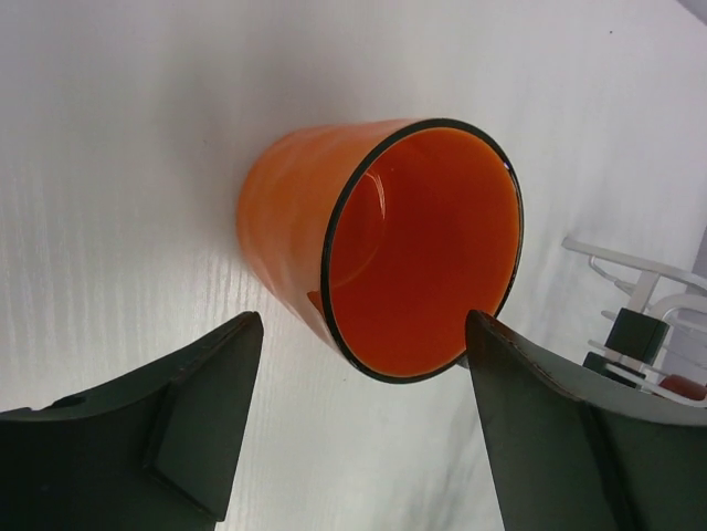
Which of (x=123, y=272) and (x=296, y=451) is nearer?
(x=123, y=272)

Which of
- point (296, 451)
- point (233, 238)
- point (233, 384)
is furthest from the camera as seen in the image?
point (296, 451)

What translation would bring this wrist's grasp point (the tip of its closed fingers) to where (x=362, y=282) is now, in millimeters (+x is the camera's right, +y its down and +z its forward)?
(1, -11, 61)

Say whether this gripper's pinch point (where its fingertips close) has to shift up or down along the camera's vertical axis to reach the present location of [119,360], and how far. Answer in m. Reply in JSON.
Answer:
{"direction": "down", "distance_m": 0.019}

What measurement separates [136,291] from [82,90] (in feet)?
0.243

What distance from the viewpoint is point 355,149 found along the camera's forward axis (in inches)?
4.66

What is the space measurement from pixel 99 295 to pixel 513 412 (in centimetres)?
15.0

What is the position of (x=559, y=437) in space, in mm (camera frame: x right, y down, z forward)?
(36, 31, 78)

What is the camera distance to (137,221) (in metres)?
0.163

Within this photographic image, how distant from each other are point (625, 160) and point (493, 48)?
191 mm

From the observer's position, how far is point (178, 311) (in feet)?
0.596

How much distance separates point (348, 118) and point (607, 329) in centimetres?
35.8

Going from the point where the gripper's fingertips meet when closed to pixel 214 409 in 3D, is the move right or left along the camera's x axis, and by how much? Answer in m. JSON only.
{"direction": "left", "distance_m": 0.036}

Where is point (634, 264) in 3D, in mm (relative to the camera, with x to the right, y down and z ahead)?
(189, -1, 294)

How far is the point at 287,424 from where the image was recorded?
231mm

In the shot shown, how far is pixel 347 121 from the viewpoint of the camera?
20.2 cm

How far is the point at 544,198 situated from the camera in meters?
0.306

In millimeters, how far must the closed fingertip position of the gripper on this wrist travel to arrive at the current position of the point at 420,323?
33

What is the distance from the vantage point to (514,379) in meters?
0.100

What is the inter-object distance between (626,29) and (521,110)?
12.4 centimetres

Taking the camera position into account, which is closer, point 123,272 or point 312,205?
point 312,205

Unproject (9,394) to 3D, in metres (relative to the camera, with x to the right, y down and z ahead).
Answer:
(-0.127, 0.046, 0.155)

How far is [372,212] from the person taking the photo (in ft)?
0.694

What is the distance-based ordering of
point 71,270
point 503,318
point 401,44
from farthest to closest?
point 503,318 > point 401,44 > point 71,270

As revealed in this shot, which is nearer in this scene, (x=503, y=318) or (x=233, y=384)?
(x=233, y=384)

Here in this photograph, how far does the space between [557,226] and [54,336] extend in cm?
31.7

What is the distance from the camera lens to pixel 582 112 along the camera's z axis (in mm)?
306
